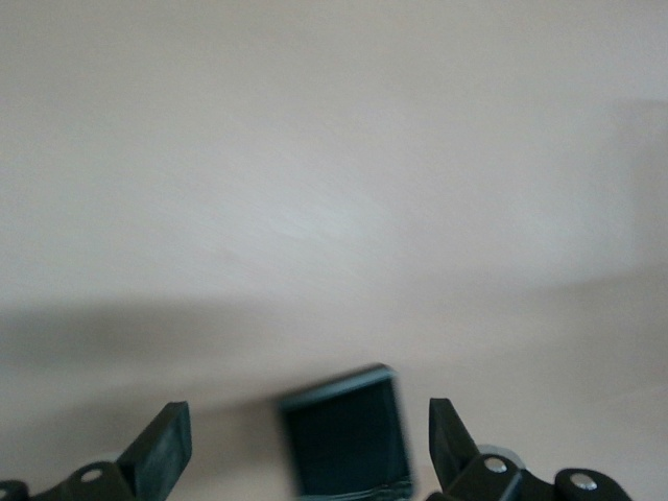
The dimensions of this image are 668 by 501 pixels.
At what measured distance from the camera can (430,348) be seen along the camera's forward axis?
0.268 metres

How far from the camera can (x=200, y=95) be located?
0.230m

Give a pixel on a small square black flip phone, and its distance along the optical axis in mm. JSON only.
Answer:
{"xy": [343, 437], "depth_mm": 242}

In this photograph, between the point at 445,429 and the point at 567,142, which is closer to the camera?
the point at 445,429

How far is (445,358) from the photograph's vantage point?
271 millimetres

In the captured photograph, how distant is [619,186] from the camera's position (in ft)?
1.070

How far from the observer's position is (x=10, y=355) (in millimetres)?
198

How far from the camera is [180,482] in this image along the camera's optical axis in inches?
8.61

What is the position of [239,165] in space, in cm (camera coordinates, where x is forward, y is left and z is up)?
(23.5, 5.7, 5.2)

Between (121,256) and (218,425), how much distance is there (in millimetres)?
107

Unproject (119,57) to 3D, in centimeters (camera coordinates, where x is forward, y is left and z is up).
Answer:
(21.7, 11.8, 10.7)

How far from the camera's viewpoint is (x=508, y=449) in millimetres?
284

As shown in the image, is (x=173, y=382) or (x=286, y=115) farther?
(x=286, y=115)

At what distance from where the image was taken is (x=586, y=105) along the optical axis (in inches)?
12.53

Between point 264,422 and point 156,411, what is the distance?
5.9 centimetres

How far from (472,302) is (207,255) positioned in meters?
0.178

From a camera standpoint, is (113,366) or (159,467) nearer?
(159,467)

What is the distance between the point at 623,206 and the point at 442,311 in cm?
18.9
